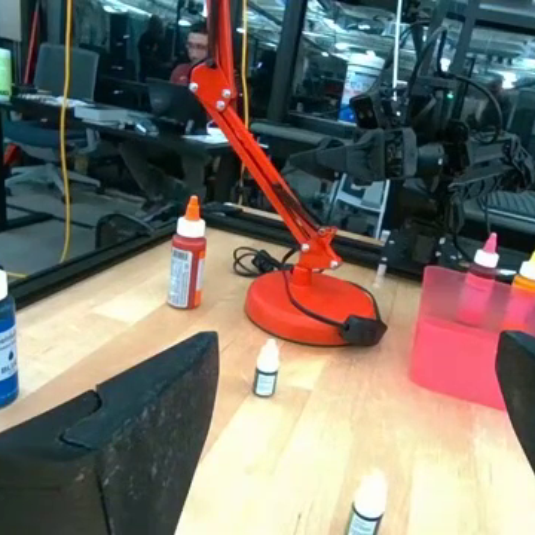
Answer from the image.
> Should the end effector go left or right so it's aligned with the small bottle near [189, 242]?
left
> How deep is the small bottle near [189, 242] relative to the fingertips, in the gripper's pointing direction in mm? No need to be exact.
374 millimetres
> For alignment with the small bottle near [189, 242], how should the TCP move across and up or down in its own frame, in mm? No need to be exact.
left 143 millimetres, then down 84 millimetres
